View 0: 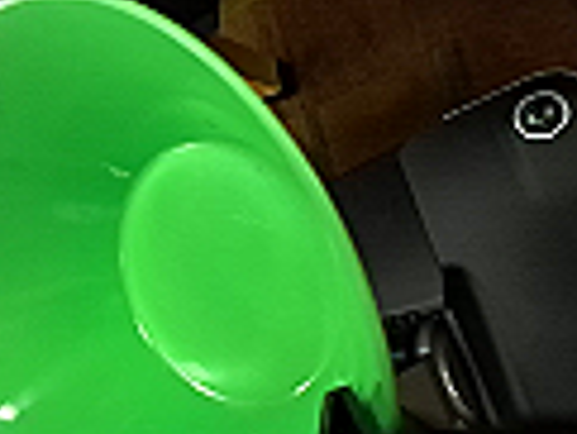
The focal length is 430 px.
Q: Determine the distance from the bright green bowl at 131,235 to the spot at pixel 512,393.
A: 48.9 cm
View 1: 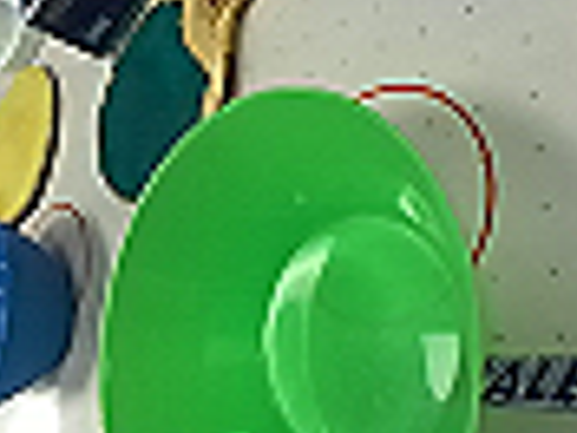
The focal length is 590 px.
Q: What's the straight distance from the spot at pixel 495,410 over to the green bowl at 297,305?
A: 11.8 cm
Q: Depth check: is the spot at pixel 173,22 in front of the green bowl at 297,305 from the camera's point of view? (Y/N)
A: N
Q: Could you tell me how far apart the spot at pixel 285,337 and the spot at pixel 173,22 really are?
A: 24.5 cm
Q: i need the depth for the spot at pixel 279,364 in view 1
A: 32.0 cm
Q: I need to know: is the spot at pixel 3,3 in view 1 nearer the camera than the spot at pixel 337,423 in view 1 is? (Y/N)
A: N
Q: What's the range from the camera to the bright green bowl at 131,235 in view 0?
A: 19.0 cm
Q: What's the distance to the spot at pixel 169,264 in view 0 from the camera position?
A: 18.3 cm
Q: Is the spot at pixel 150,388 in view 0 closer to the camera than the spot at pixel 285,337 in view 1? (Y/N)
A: Y
